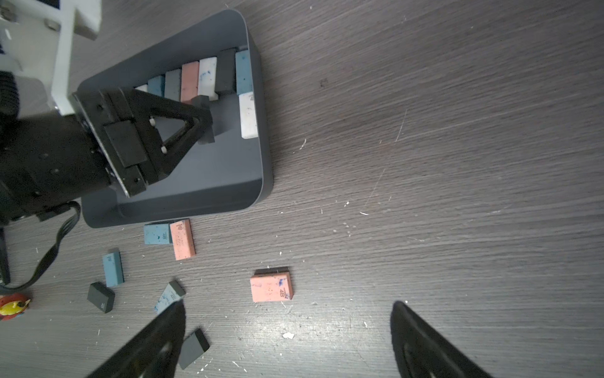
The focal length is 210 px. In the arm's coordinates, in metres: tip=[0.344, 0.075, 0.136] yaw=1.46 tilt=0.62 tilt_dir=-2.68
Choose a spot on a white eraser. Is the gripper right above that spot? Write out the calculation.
White eraser: pixel (246, 99)
Going straight down, the gripper lands at: (339, 251)
Gap right in the picture ≈ -0.099 m
Gap up in the picture ≈ 0.152 m
Picture right, in the arm's axes = (cos(yaw), sin(yaw)) = (cos(1.46), sin(1.46)) = (0.111, 0.994)
Picture up, in the arm's axes = (-sin(yaw), cos(yaw)) = (-0.994, 0.111)
Move = gap right · picture right + gap up · picture up = -0.099 · (0.111, 0.994) + 0.152 · (-0.994, 0.111) = (-0.162, -0.082) m
New position = tip + move = (0.344, 0.075) + (-0.162, -0.082) = (0.182, -0.007) m
Length of the move = √((-0.162)² + (-0.082)²) = 0.182 m
Lined up (within 0.02 m)? 0.182 ≥ 0.02, so no
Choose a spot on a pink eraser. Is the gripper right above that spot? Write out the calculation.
Pink eraser: pixel (271, 286)
Going straight down, the gripper lands at: (339, 251)
Gap right in the picture ≈ -0.071 m
Gap up in the picture ≈ -0.039 m
Picture right, in the arm's axes = (cos(yaw), sin(yaw)) = (cos(1.46), sin(1.46)) = (0.111, 0.994)
Picture up, in the arm's axes = (-sin(yaw), cos(yaw)) = (-0.994, 0.111)
Move = gap right · picture right + gap up · picture up = -0.071 · (0.111, 0.994) + (-0.039) · (-0.994, 0.111) = (0.031, -0.075) m
New position = tip + move = (0.344, 0.075) + (0.031, -0.075) = (0.375, 0.000) m
Length of the move = √(0.031² + (-0.075)²) = 0.081 m
Lined up (within 0.02 m)? 0.081 ≥ 0.02, so no
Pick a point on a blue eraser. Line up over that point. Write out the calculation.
Blue eraser: pixel (112, 261)
Going straight down, the gripper lands at: (339, 251)
Gap right in the picture ≈ -0.336 m
Gap up in the picture ≈ -0.039 m
Picture right, in the arm's axes = (cos(yaw), sin(yaw)) = (cos(1.46), sin(1.46)) = (0.111, 0.994)
Picture up, in the arm's axes = (-sin(yaw), cos(yaw)) = (-0.994, 0.111)
Move = gap right · picture right + gap up · picture up = -0.336 · (0.111, 0.994) + (-0.039) · (-0.994, 0.111) = (0.001, -0.338) m
New position = tip + move = (0.344, 0.075) + (0.001, -0.338) = (0.345, -0.263) m
Length of the move = √(0.001² + (-0.338)²) = 0.338 m
Lined up to begin with (within 0.02 m)? 0.338 ≥ 0.02, so no
